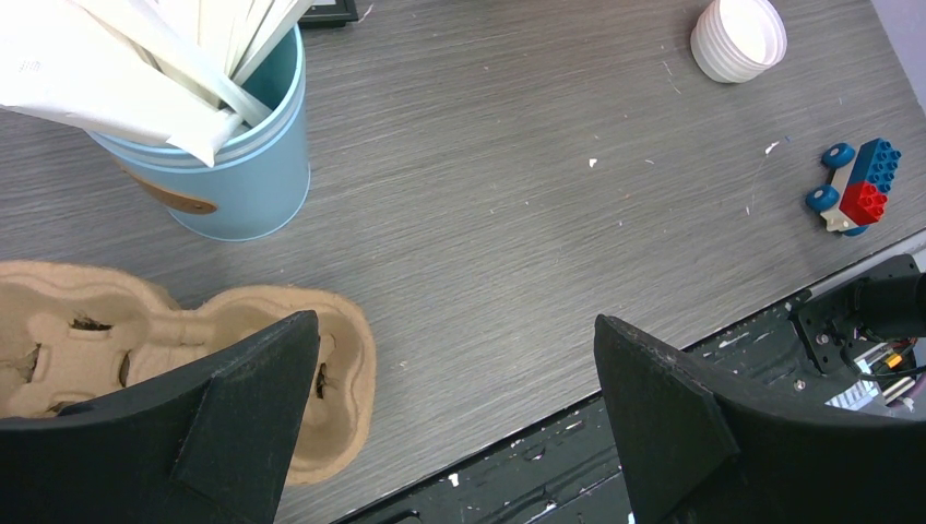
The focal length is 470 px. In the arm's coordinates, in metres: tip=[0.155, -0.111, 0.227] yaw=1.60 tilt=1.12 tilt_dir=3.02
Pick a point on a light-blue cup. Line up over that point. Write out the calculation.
Light-blue cup: at (233, 201)
Where the gripper would land: (374, 351)
Gap right in the image ≈ -0.092 m
Gap up in the image ≈ 0.077 m
Image right, in the arm's axes = (cos(yaw), sin(yaw)) = (cos(1.60), sin(1.60)) = (-0.029, 1.000)
Image up, in the arm's axes = (-sin(yaw), cos(yaw)) = (-1.000, -0.029)
Move = gap right × image right + gap up × image up = -0.092 × (-0.029, 1.000) + 0.077 × (-1.000, -0.029) = (-0.074, -0.094) m
Target = tip + move = (0.155, -0.111) + (-0.074, -0.094) = (0.081, -0.205) m
Distance to move = √((-0.074)² + (-0.094)²) = 0.120 m
Lined up to begin with (within 0.02 m)? 0.120 ≥ 0.02, so no
